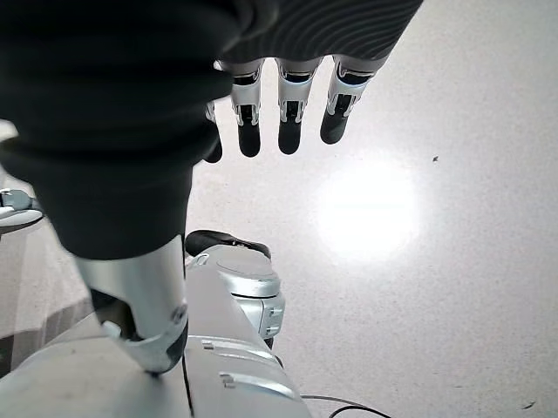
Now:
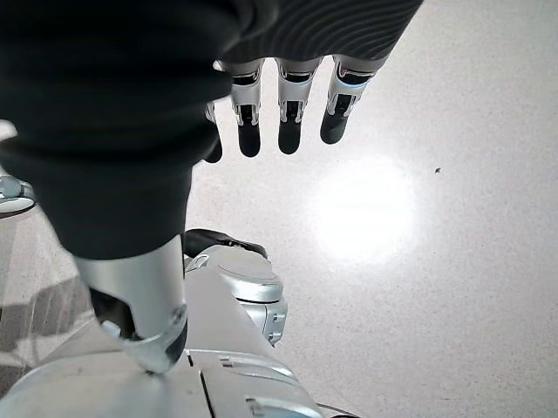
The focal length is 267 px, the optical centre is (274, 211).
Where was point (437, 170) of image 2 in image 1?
[434, 158]
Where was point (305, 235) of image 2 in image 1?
[307, 231]
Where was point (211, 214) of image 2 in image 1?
[213, 215]
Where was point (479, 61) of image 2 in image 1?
[470, 48]
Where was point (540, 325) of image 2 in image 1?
[549, 307]
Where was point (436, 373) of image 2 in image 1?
[446, 361]
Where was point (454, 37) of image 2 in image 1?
[443, 27]
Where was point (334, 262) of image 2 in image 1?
[337, 256]
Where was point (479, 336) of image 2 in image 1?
[488, 322]
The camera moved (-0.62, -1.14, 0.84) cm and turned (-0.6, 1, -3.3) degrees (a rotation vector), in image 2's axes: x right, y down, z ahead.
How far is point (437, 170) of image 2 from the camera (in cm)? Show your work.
Match in image 1: (434, 158)
Lens distortion: small
Corrected for the turn = (434, 158) rotated by (0.6, -1, 3.3) degrees = (431, 165)
Parallax in x = 431 - 437 = -6 px, too small to triangulate
Depth by eye ≈ 57.9 cm
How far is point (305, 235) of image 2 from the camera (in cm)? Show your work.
Match in image 1: (307, 231)
Lens distortion: small
Corrected for the turn = (307, 231) rotated by (0.6, -1, 3.3) degrees = (301, 230)
Parallax in y = 230 - 235 = -5 px, too small to triangulate
Depth by eye ≈ 56.9 cm
